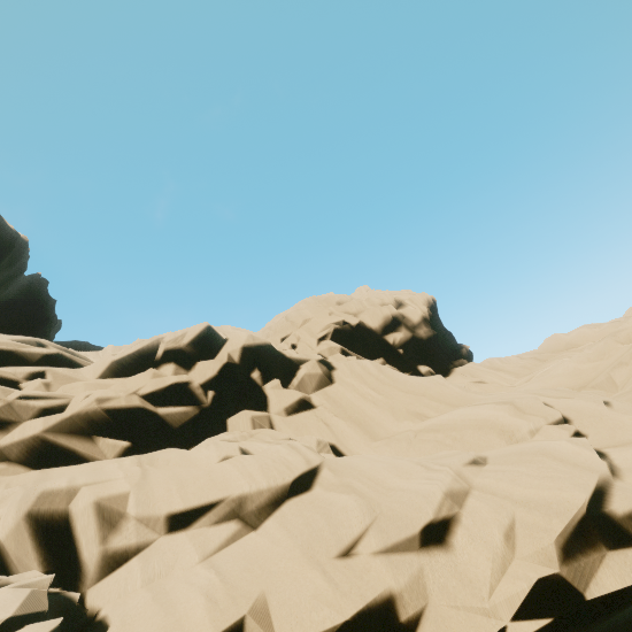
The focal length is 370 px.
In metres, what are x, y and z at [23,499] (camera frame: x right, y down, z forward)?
(-5.35, 3.37, 6.35)

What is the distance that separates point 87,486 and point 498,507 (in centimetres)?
761

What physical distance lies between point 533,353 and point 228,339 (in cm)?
1824

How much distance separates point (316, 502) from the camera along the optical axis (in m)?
6.83

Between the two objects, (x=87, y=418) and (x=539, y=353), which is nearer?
(x=87, y=418)

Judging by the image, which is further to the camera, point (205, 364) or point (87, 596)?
point (205, 364)

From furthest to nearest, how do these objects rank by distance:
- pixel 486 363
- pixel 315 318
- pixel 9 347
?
pixel 486 363 → pixel 315 318 → pixel 9 347

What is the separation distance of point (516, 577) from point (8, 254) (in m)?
55.6

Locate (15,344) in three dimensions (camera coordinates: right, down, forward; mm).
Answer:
(-11657, 1147, 13787)

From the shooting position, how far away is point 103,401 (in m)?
10.8

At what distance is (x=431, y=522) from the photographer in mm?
5780

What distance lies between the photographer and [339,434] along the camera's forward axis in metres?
11.6

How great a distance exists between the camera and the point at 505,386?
18.8 meters

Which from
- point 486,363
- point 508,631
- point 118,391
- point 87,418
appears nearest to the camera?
point 508,631

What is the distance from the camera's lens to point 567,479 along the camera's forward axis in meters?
6.03

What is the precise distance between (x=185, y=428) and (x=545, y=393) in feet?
36.3

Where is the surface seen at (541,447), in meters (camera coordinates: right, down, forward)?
(4.38, 2.59, 7.18)

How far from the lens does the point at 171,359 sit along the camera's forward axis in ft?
44.7

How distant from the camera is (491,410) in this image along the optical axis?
9759 millimetres

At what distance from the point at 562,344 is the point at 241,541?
71.7ft

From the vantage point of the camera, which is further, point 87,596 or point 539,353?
point 539,353

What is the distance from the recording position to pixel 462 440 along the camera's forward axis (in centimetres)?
944

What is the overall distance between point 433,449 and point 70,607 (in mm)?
8268
